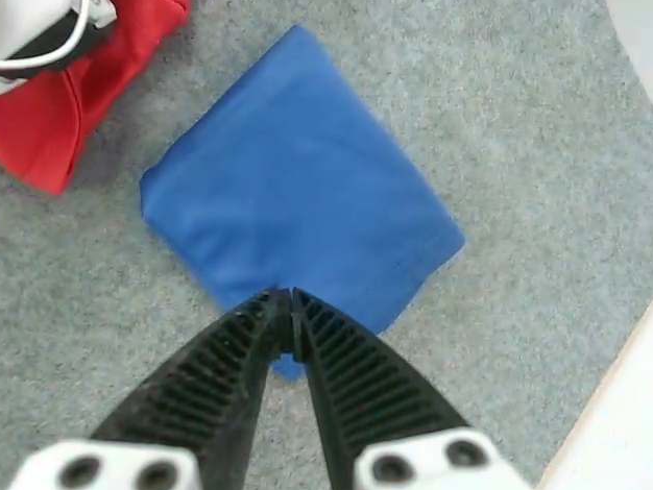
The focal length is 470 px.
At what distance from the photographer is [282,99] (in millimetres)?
262

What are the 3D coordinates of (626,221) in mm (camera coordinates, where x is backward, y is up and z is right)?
(-434, 21, 271)

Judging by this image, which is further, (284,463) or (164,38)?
(284,463)

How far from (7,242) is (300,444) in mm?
226

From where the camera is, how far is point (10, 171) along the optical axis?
236mm

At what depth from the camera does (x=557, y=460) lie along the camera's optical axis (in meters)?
0.45

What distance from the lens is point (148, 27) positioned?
8.99 inches

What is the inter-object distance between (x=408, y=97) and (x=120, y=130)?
0.18m

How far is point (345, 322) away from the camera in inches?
4.56

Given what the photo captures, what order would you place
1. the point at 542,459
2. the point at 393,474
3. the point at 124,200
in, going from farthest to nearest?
the point at 542,459, the point at 124,200, the point at 393,474

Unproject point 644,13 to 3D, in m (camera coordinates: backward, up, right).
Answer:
(-0.397, 0.195, 0.267)

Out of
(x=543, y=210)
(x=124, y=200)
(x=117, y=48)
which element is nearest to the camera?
(x=117, y=48)

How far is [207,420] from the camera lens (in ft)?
0.28

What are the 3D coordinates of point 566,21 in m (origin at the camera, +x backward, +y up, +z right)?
(-0.366, 0.172, 0.184)

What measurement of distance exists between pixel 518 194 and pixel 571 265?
0.09m

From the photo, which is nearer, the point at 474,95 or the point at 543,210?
the point at 474,95

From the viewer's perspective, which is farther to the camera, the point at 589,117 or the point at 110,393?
the point at 589,117

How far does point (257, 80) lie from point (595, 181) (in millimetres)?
307

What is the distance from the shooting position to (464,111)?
13.47 inches

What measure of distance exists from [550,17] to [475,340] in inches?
9.99

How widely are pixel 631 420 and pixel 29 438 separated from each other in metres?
0.50

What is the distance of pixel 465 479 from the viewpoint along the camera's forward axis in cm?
7.3

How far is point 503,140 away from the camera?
36.1 cm
